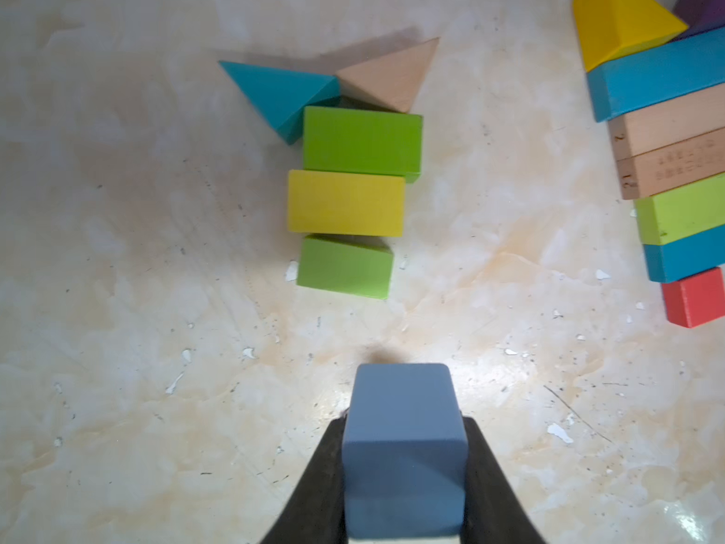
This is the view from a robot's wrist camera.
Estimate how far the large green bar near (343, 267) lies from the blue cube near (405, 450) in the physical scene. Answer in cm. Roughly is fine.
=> ~10 centimetres
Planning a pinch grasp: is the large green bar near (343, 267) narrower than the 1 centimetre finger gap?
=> No
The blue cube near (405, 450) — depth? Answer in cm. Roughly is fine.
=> ~7 centimetres
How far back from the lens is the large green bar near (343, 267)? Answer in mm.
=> ~167 millimetres
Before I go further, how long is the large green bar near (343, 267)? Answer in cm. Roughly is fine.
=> ~5 centimetres
